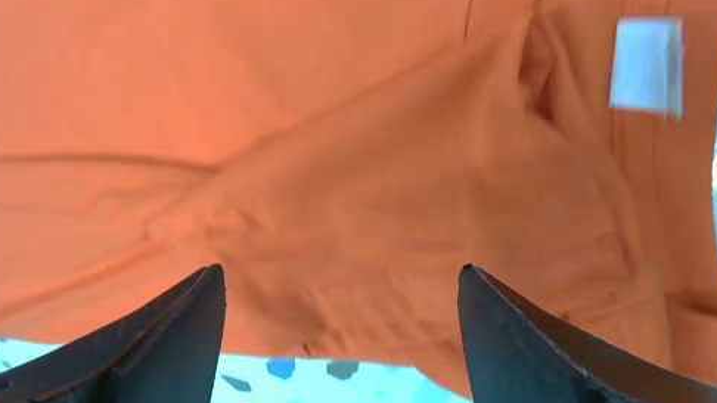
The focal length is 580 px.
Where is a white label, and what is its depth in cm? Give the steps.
Location: (649, 43)
Edge pixels: (646, 18), (646, 109)
Apparent size = 109 - 18 = 91 px
True size ≈ 2.8 cm
Distance = focal length × true size / apparent size = 580 × 2.8 / 91 = 17.8 cm
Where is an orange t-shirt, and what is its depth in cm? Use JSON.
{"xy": [309, 70], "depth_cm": 22.0}
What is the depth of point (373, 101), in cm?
21.2
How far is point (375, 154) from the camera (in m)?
0.217
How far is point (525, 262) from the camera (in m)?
0.212
